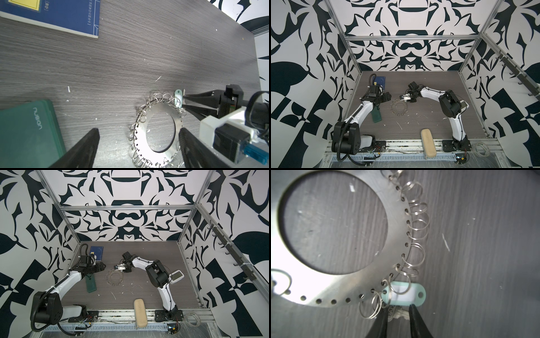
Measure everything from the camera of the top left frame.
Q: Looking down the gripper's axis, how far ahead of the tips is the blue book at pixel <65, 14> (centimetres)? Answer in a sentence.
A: Depth-wise, along the approach, the blue book at pixel <65, 14> lies in front of the fingers by 13.0 centimetres.
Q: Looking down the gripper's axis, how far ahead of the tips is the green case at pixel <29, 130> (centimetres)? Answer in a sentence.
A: Depth-wise, along the approach, the green case at pixel <29, 130> lies in front of the fingers by 1.9 centimetres.
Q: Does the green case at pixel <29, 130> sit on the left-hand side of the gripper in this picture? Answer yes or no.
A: yes
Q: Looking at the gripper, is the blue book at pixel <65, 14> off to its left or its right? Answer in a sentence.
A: For alignment with the blue book at pixel <65, 14>, the direction of travel is left.
